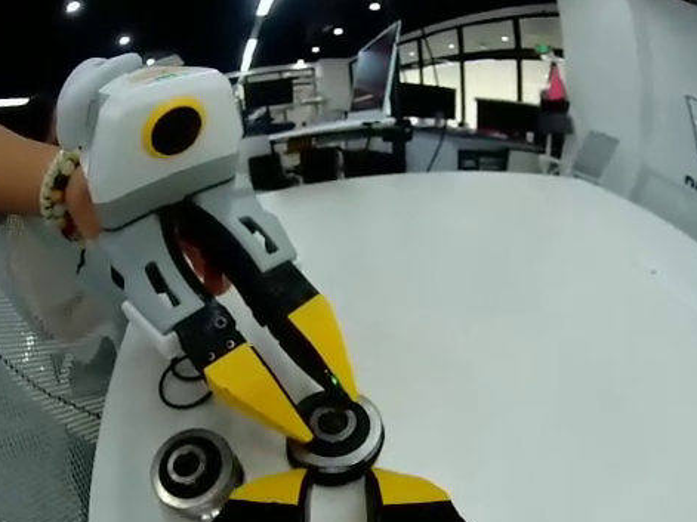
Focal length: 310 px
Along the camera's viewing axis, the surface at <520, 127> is 2.144 m out.
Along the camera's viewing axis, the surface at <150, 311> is 0.105 m out.
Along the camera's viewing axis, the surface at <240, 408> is 0.106 m out.
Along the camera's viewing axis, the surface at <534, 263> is 0.277 m out.
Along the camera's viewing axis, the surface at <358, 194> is 0.488 m out.
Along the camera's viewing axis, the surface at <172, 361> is 0.179 m out.
